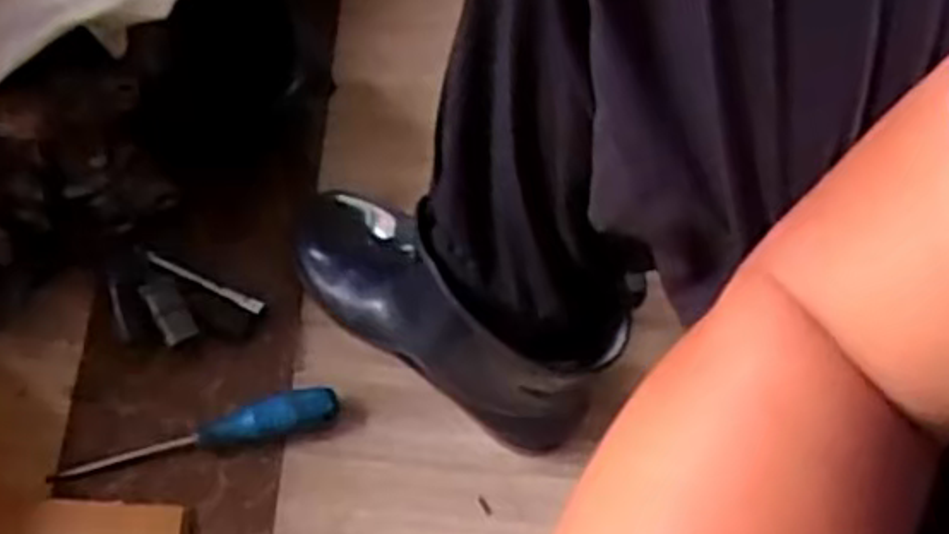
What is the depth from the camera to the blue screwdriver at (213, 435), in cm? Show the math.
Edge pixels: (49, 482), (340, 400)
Physical size across the line of sight: about 20.3 cm
Size in the image = sqrt((340 - 49)^2 + (482 - 400)^2) = 302 px
Focal length: about 1100 px
Distance = focal length * physical size / size in the image = 1100 * 20.3 / 302 = 73.9 cm
